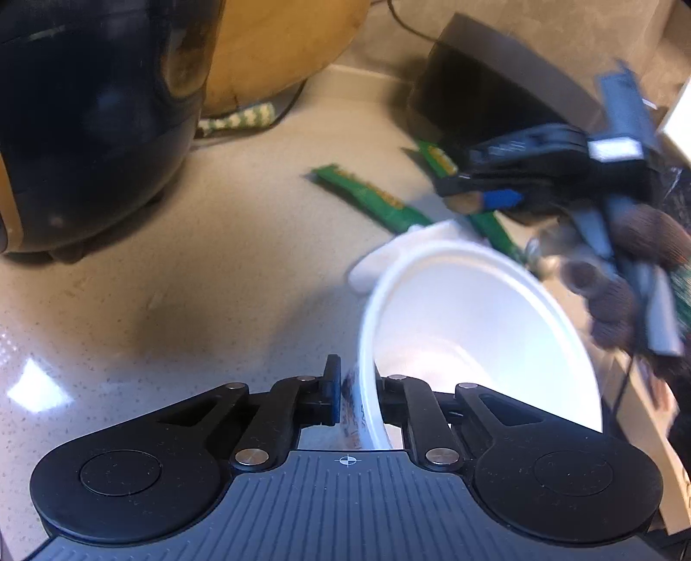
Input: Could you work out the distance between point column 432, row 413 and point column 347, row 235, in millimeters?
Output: distance from point column 432, row 413 to point column 347, row 235 is roughly 199 millimeters
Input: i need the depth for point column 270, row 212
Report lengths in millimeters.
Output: Point column 270, row 212 appears at a camera distance of 248 millimeters.
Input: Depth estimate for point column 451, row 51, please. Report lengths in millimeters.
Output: Point column 451, row 51 appears at a camera distance of 346 millimeters.
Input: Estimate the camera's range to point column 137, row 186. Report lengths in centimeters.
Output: The z-distance from the camera to point column 137, row 186 is 15.5 centimeters.
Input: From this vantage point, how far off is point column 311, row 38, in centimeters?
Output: The estimated depth of point column 311, row 38 from the camera is 26.9 centimeters.
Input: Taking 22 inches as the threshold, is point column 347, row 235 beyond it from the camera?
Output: No.
